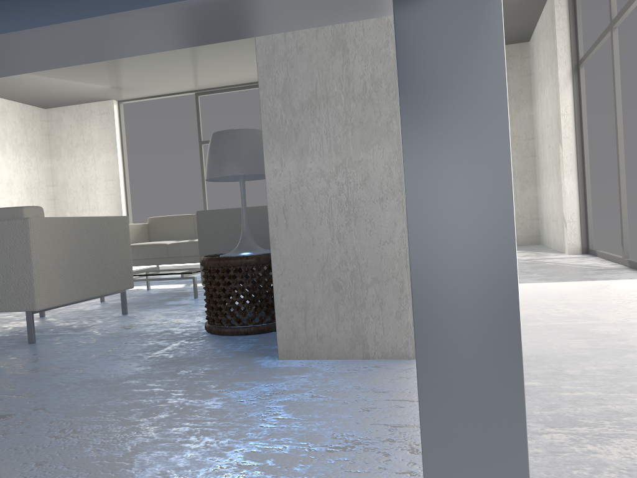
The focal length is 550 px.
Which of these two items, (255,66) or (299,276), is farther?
(255,66)

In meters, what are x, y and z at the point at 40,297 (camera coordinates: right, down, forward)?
(-1.31, 0.27, 2.59)

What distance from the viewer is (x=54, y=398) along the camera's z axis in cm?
168

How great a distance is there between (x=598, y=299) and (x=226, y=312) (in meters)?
1.81

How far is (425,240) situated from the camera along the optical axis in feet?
1.79

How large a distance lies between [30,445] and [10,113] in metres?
7.84

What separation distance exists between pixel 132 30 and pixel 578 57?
5298 mm

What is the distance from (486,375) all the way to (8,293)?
104 inches

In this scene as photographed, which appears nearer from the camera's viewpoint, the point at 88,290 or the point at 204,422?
the point at 204,422

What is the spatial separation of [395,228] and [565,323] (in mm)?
923

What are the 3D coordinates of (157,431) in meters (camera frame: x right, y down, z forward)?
(-0.39, 0.47, 1.35)

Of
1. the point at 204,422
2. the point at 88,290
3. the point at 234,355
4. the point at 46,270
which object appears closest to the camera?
the point at 204,422

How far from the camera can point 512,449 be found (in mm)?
535

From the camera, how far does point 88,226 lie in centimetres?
296

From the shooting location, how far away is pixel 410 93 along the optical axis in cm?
54

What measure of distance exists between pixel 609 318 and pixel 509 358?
2.03 m

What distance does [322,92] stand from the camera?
188 cm

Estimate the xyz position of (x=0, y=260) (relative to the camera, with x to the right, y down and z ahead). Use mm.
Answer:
(-1500, 101, 2605)

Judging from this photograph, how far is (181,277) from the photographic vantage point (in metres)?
3.89

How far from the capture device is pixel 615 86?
3.98 m

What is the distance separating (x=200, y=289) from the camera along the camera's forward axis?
4.46 metres

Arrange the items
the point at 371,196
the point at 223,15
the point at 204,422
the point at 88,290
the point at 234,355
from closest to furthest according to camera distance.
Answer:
1. the point at 223,15
2. the point at 204,422
3. the point at 371,196
4. the point at 234,355
5. the point at 88,290

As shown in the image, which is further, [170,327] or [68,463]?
[170,327]
